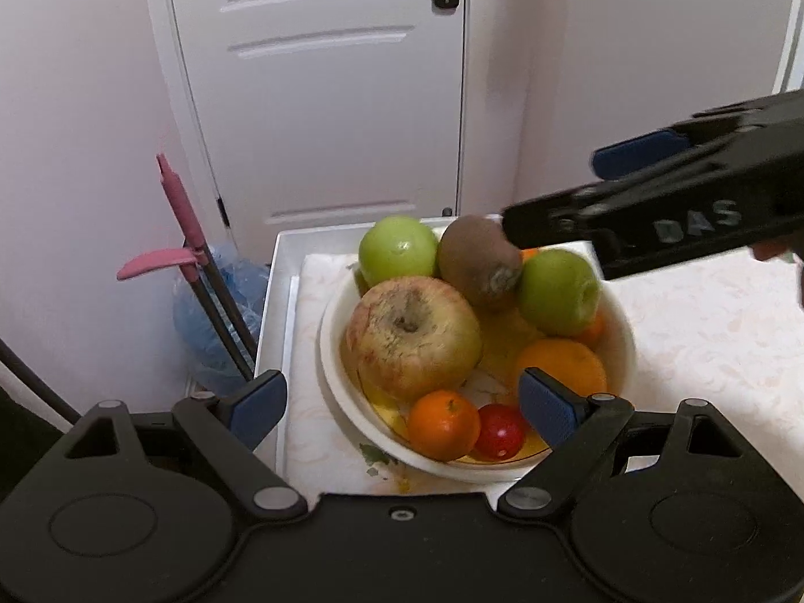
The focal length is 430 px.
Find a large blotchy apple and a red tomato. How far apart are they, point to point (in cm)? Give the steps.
Large blotchy apple: pixel (413, 335), depth ≈ 21.6 cm
Red tomato: pixel (502, 436), depth ≈ 20.6 cm
Difference in the image plane ≈ 7.0 cm
Depth difference = 21.6 - 20.6 = 1.0 cm
Total distance = sqrt(difference in the image plane^2 + depth difference^2) = sqrt(7.0^2 + 1.0^2) = 7.1 cm
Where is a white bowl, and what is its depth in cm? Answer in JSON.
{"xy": [616, 345], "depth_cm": 24.8}
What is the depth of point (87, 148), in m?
0.625
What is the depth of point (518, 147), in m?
1.244
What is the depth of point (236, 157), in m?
1.147
